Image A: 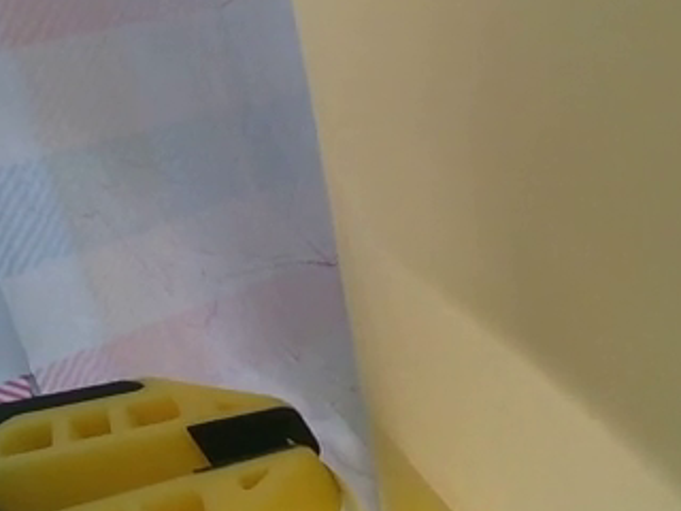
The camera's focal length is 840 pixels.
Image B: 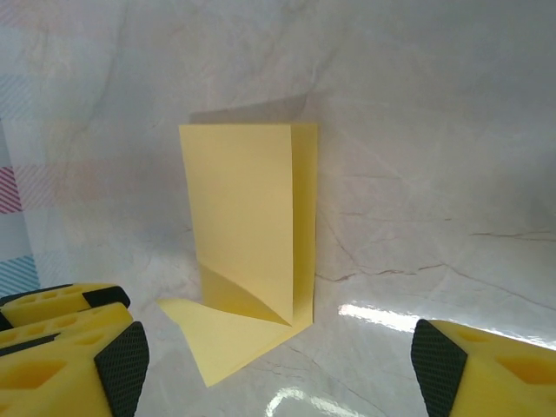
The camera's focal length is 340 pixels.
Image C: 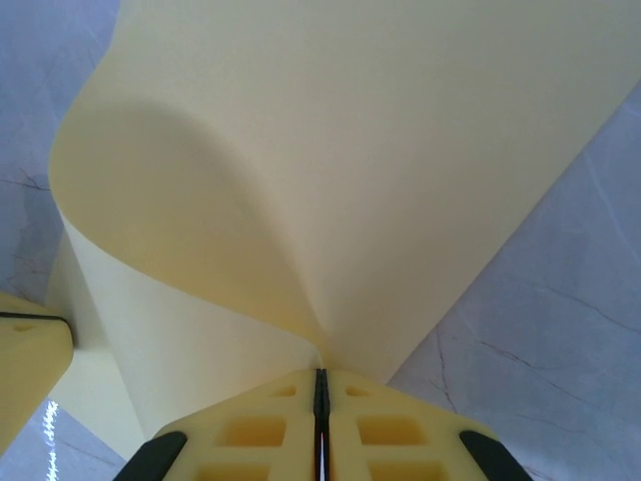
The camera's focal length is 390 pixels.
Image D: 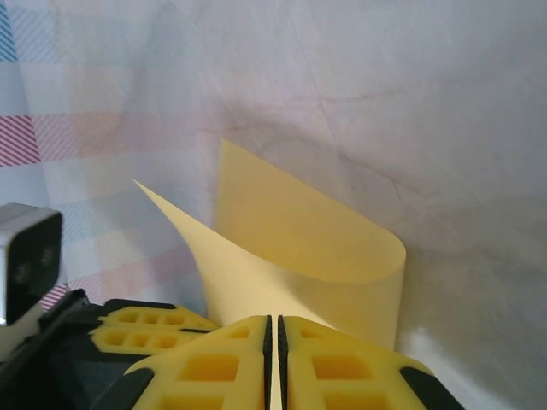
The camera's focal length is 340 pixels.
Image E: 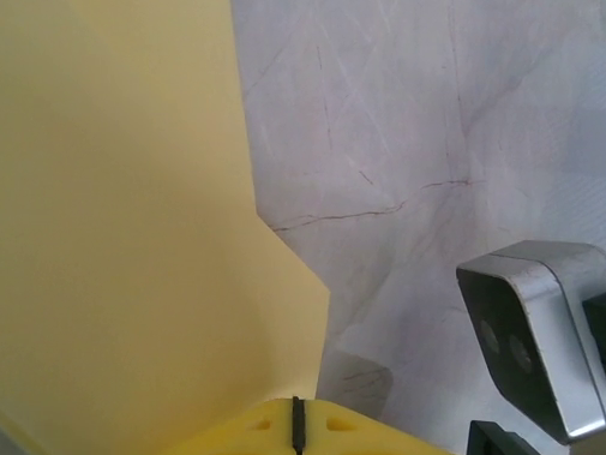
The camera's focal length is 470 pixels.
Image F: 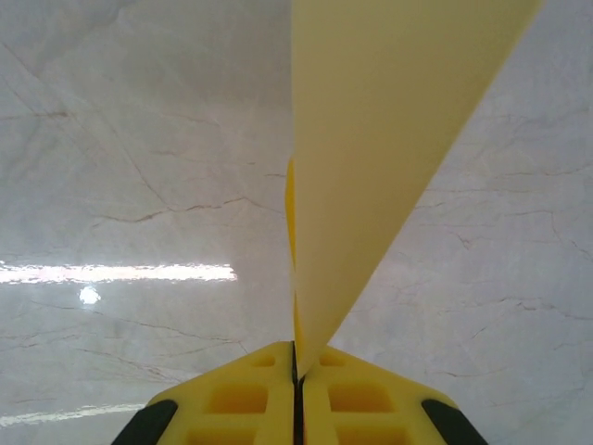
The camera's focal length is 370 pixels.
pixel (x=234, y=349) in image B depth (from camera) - 0.21 m
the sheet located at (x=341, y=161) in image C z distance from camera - 0.08 m
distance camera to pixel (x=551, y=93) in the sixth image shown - 0.21 m
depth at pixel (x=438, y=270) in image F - 0.23 m
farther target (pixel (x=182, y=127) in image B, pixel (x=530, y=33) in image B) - pixel (x=182, y=127) in image B
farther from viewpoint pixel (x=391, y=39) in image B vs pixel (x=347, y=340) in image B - pixel (x=347, y=340) in image B
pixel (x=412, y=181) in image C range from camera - 0.08 m
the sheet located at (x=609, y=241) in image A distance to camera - 0.09 m
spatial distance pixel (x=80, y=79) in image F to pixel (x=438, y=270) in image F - 0.22 m
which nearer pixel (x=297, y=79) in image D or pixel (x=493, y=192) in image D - pixel (x=493, y=192) in image D
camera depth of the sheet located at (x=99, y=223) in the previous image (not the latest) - 0.08 m
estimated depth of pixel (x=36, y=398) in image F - 0.19 m
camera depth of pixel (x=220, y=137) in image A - 0.19 m
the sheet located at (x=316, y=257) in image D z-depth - 0.11 m
